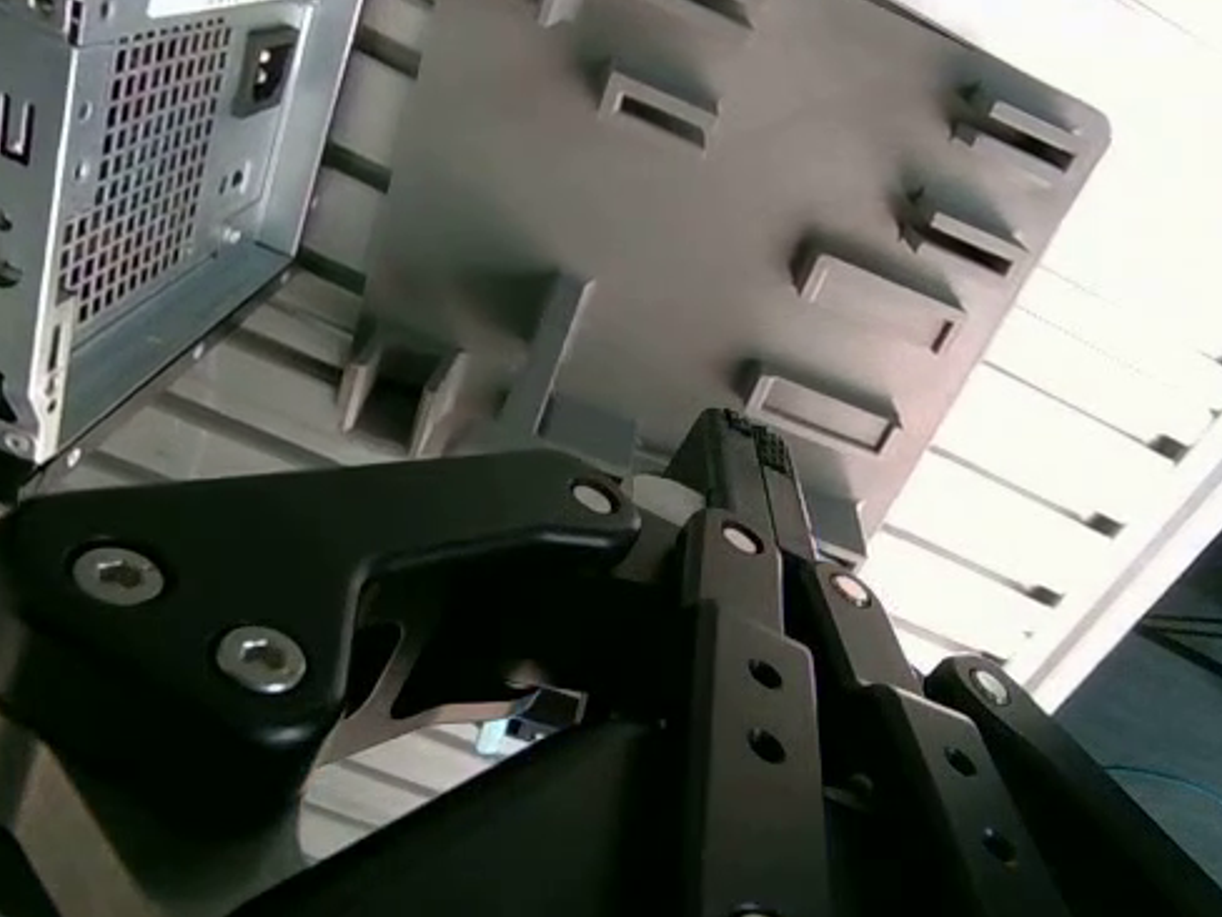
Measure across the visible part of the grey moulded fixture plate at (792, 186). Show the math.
Actual size ≈ 21.4 cm
Edge pixels: (392, 154), (1024, 275)
Size in the image = √((1024 − 392)² + (275 − 154)²) = 643 px
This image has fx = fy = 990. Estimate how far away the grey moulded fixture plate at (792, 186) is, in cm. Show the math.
Distance = focal length × actual size / size in the image = 990 × 21.4 / 643 = 32.9 cm
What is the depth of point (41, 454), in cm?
21.3
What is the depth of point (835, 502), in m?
0.388
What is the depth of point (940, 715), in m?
0.102
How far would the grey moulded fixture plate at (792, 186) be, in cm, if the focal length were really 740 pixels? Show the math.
Distance = focal length × actual size / size in the image = 740 × 21.4 / 643 = 24.6 cm
